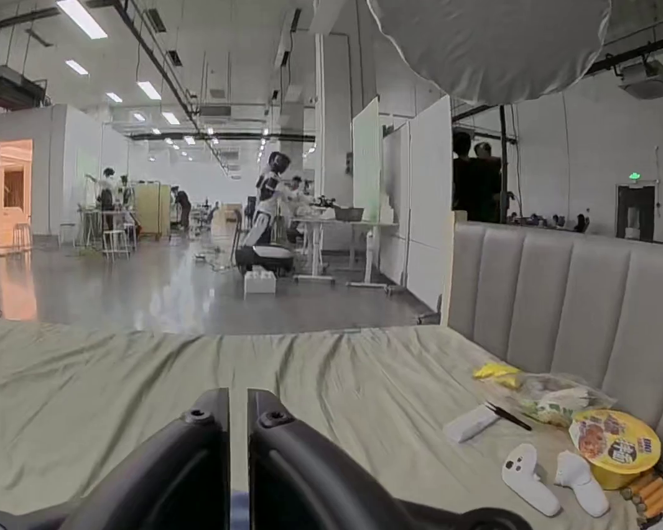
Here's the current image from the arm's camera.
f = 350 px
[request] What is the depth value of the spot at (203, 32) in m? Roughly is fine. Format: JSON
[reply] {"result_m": 5.9}
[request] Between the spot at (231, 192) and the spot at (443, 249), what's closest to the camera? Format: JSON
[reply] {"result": "spot at (443, 249)"}
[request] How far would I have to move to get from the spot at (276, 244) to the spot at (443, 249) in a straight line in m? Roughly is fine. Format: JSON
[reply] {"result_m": 2.4}
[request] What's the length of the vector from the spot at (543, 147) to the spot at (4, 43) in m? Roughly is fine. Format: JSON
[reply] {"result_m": 11.2}
